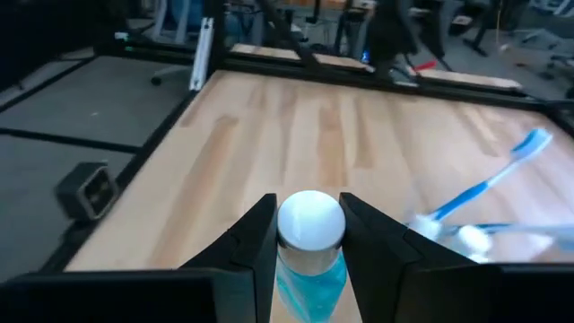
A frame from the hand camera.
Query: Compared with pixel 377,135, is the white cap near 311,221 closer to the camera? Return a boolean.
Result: True
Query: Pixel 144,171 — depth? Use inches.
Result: Depth: 14.8 in.
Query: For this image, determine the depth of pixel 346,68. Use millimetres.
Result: About 663 mm.
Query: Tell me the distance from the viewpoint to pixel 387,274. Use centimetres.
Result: It's 6.8 cm away.
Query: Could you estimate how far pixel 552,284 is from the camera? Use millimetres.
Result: Estimated at 35 mm.
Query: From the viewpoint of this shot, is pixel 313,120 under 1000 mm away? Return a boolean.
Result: True
